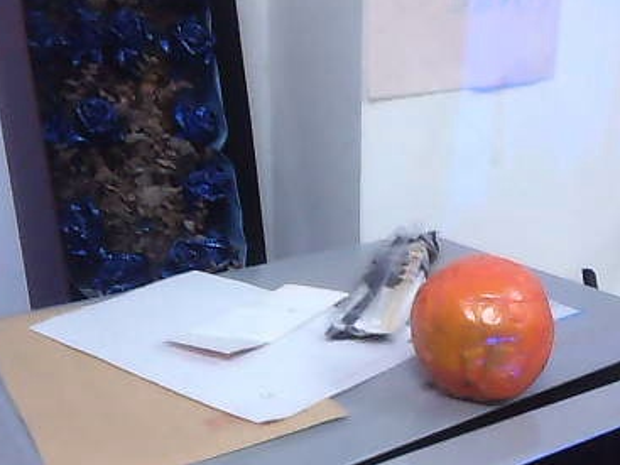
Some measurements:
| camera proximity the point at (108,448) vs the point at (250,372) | The point at (108,448). |
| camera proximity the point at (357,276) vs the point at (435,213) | The point at (357,276). |
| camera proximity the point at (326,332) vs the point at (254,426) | The point at (254,426). |
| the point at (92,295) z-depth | 71.9 cm. |
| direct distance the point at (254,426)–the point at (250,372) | 5.9 cm. |
